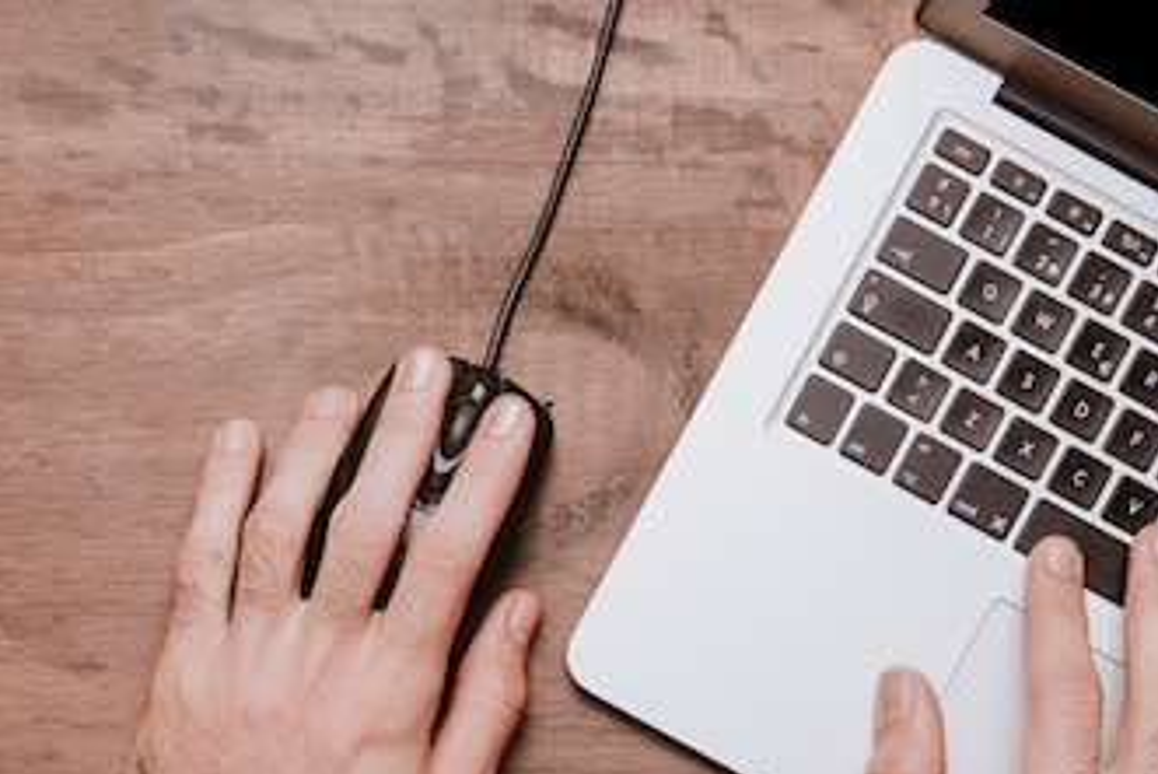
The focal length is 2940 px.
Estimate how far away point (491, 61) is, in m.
0.915
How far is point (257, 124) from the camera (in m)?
0.916
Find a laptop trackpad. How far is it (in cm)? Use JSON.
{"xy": [998, 730], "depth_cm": 89.6}
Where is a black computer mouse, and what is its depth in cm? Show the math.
Pixel: (442, 474)
Endpoints: (306, 597), (519, 387)
Size in pixels = √((519 − 306)² + (597 − 387)²) = 299 px
Actual size ≈ 9.1 cm
Depth = focal length × actual size / size in pixels = 2940 × 9.1 / 299 = 89.5 cm
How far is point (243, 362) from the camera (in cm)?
91.4
